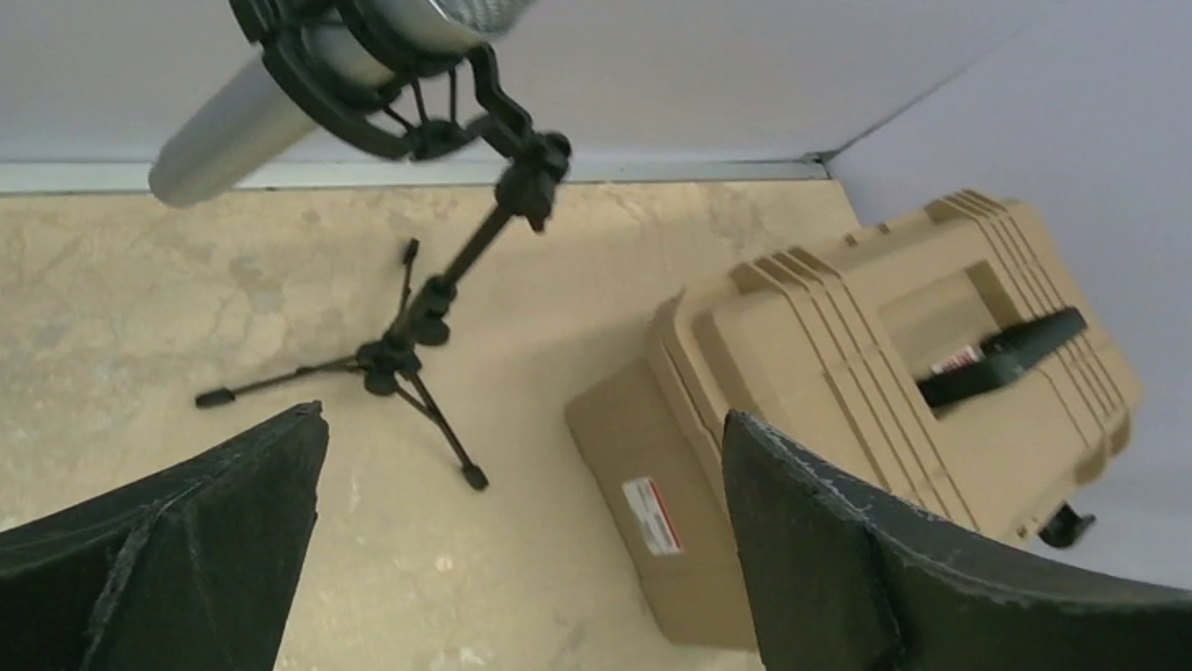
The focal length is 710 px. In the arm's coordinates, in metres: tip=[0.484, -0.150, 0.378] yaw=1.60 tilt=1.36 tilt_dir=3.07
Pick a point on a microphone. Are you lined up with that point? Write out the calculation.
Microphone: at (380, 15)
Going straight down, the gripper lands at: (287, 595)
Gap right in the image ≈ -0.042 m (measured parallel to the ground, though from here the point appears right of the landing spot)
Gap up in the image ≈ 0.114 m
Image right, in the arm's axes = (cos(yaw), sin(yaw)) = (cos(1.60), sin(1.60)) = (-0.029, 1.000)
Image up, in the arm's axes = (-sin(yaw), cos(yaw)) = (-1.000, -0.029)
Move = gap right · image right + gap up · image up = -0.042 · (-0.029, 1.000) + 0.114 · (-1.000, -0.029) = (-0.113, -0.045) m
Target = tip + move = (0.484, -0.150) + (-0.113, -0.045) = (0.371, -0.195) m
Length of the move = √((-0.113)² + (-0.045)²) = 0.122 m
Lined up (within 0.02 m)? 0.122 ≥ 0.02, so no
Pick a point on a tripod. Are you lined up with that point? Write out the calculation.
Tripod: at (385, 360)
Going straight down, the gripper lands at: (287, 595)
Gap right in the image ≈ 0.028 m
Gap up in the image ≈ 0.135 m
Image right, in the arm's axes = (cos(yaw), sin(yaw)) = (cos(1.60), sin(1.60)) = (-0.029, 1.000)
Image up, in the arm's axes = (-sin(yaw), cos(yaw)) = (-1.000, -0.029)
Move = gap right · image right + gap up · image up = 0.028 · (-0.029, 1.000) + 0.135 · (-1.000, -0.029) = (-0.136, 0.024) m
Target = tip + move = (0.484, -0.150) + (-0.136, 0.024) = (0.348, -0.126) m
Length of the move = √((-0.136)² + 0.024²) = 0.138 m
Lined up (within 0.02 m)? 0.138 ≥ 0.02, so no
